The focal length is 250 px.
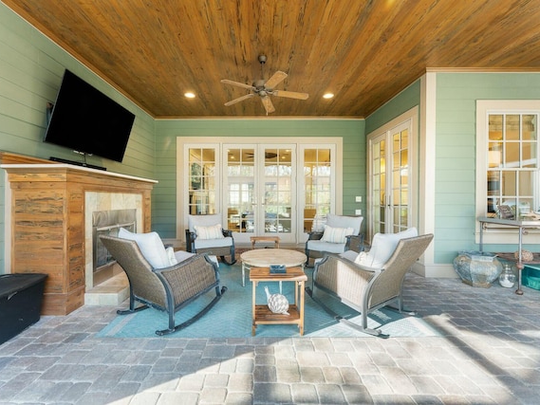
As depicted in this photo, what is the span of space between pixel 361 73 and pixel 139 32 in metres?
3.11

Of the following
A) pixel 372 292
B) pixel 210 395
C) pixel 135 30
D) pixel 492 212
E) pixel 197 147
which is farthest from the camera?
pixel 197 147

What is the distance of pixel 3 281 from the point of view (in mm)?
2175

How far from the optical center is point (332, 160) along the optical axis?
6.10m

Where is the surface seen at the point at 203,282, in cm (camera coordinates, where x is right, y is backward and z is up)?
(-72, -267, -86)

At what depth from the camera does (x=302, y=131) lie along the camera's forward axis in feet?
19.8

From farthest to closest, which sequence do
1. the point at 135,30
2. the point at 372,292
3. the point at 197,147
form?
the point at 197,147, the point at 135,30, the point at 372,292

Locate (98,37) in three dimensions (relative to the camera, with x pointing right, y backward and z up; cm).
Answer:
(-205, -289, 197)

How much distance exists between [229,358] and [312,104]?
15.6 feet

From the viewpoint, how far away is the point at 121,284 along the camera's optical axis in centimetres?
304

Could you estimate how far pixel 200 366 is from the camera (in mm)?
1786

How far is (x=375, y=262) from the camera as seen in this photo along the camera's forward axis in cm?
238

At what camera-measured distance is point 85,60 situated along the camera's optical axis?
11.2ft

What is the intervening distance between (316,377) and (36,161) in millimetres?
3462

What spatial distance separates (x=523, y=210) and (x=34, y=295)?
618cm

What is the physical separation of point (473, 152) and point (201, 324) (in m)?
4.49

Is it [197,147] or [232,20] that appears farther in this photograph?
[197,147]

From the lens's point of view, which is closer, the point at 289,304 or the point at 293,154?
the point at 289,304

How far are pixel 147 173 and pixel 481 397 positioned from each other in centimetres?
596

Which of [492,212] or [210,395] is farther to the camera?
[492,212]

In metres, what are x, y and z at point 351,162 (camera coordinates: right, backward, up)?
(1.94, -6.09, 0.96)

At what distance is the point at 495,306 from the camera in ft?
9.45

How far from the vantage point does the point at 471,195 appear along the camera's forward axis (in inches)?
156
